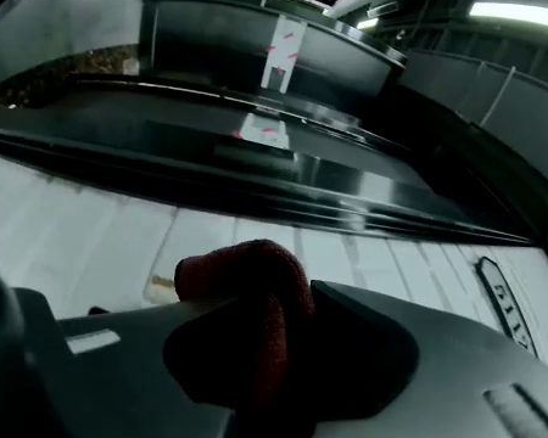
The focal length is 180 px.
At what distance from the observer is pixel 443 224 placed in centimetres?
24.3

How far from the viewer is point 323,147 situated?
856mm

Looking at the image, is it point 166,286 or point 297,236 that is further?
point 297,236

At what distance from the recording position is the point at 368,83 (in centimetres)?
141.9

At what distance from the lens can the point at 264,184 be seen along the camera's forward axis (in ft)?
0.615

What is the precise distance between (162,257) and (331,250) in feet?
0.545

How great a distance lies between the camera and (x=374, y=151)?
3.583 feet

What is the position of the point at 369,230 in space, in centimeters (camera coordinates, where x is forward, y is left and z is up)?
(21.9, -12.2, -1.7)

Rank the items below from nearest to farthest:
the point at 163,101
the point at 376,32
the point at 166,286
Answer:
1. the point at 166,286
2. the point at 163,101
3. the point at 376,32

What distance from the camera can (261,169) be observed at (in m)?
0.194

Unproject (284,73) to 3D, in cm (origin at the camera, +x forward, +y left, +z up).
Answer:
(134.5, -6.4, 129.1)

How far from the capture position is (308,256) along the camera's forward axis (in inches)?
7.38

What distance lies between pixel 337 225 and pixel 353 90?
77.02 inches

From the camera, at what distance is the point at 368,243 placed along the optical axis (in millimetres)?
216

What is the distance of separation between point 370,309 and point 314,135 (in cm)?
102.5

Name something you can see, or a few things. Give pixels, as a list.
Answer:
- cloth (252,292)

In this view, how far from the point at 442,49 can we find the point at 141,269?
115.35 inches

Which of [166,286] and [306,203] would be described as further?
[306,203]
